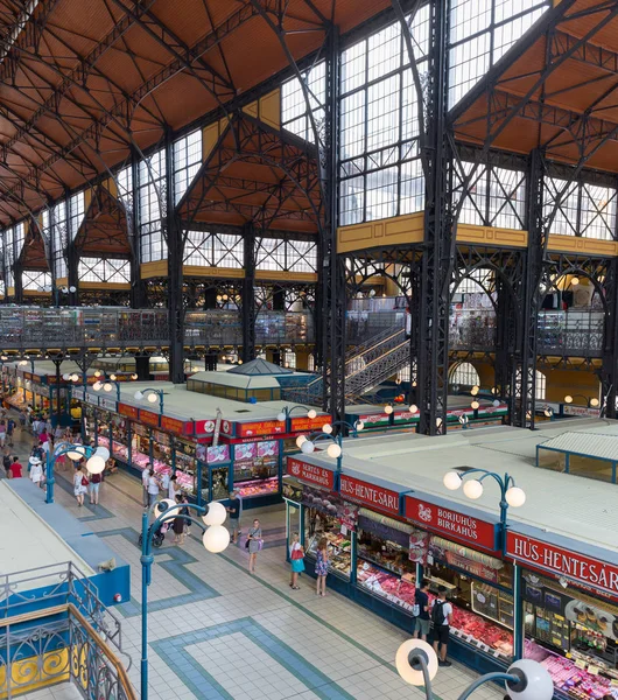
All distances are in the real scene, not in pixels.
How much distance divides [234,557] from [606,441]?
10.7m

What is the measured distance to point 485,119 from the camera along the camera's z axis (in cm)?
1994

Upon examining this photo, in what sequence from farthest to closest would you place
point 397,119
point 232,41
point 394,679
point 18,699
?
1. point 232,41
2. point 397,119
3. point 394,679
4. point 18,699

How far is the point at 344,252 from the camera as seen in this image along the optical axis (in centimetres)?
2378

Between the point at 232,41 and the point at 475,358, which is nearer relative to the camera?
the point at 232,41

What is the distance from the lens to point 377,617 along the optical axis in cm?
1395

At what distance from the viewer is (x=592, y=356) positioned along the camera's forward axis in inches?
1121

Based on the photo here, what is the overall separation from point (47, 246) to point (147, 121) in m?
24.9

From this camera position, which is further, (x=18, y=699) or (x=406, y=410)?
(x=406, y=410)

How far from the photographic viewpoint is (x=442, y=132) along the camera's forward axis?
1917cm

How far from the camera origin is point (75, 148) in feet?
138

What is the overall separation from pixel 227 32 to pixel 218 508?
2293cm

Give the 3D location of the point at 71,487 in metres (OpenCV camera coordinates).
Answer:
(-10.06, 5.81, 25.00)

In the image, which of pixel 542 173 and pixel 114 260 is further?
pixel 114 260

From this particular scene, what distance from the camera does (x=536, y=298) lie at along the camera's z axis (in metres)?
23.2

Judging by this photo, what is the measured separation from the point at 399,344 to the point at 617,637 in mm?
21826

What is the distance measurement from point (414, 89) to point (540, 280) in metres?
8.72

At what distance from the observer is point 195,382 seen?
32.3 meters

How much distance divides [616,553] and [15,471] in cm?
2091

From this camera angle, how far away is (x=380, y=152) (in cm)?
2202

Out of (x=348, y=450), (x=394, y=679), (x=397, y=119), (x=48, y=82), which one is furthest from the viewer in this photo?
(x=48, y=82)

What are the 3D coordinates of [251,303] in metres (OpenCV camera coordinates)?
(-3.89, -3.11, 39.75)

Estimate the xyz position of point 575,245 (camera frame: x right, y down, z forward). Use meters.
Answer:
(11.29, -4.42, 24.97)
